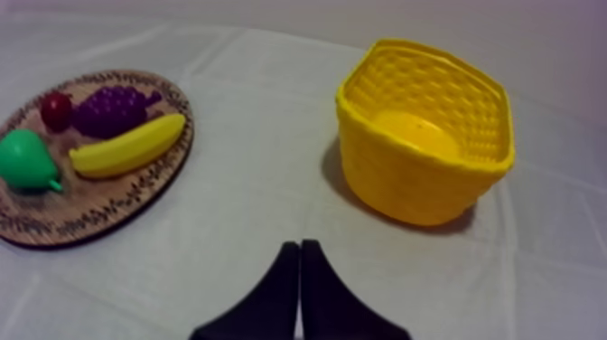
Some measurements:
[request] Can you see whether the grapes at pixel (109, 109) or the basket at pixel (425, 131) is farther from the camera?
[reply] basket
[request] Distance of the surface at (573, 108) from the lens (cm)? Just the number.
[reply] 57.7
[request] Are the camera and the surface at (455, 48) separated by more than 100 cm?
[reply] No.
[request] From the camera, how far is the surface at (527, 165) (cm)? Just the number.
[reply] 45.1
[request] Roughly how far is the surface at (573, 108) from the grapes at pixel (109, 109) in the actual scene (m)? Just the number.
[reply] 0.805
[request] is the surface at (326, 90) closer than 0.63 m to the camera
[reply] Yes.
